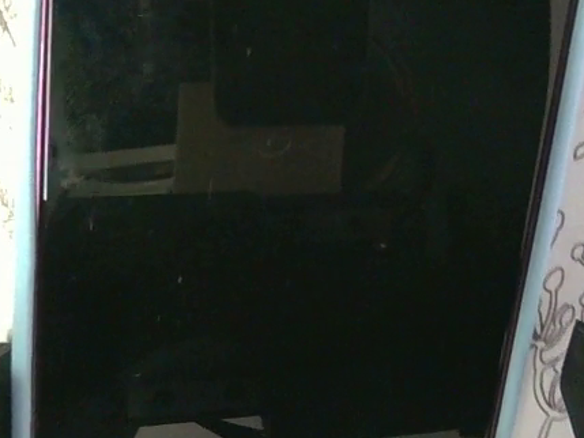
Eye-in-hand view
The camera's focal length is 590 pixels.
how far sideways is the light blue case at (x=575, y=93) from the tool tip Right 42 millimeters
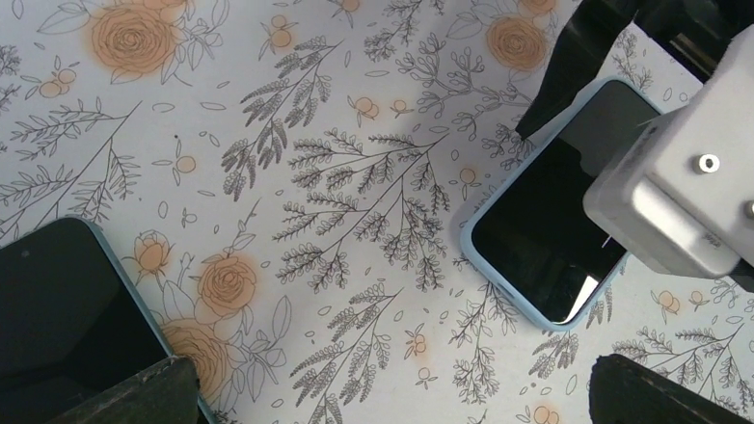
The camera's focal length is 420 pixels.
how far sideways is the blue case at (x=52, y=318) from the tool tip Left 146 millimeters
